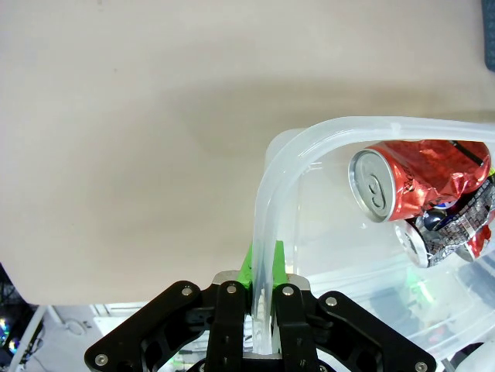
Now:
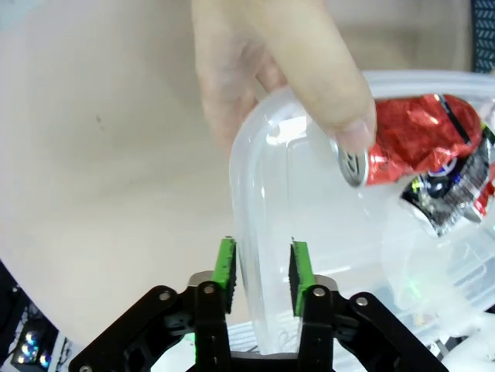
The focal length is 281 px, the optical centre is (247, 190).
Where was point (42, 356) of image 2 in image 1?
[12, 342]
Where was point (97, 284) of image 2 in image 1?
[55, 210]
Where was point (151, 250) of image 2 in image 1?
[123, 165]
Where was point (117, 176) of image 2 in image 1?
[102, 64]
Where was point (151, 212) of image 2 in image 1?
[130, 112]
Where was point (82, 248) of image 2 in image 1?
[47, 157]
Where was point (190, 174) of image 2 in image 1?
[182, 68]
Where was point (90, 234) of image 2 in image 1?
[58, 138]
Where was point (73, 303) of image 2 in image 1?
[28, 238]
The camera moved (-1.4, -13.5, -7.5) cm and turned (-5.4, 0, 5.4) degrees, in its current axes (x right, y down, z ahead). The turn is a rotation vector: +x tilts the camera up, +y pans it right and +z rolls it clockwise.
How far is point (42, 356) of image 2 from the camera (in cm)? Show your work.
Match in image 1: (12, 342)
Lens distortion: too large to triangulate
Depth ≈ 131.7 cm
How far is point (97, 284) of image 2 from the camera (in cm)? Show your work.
Match in image 1: (55, 210)
Lens distortion: too large to triangulate
Depth ≈ 41.0 cm
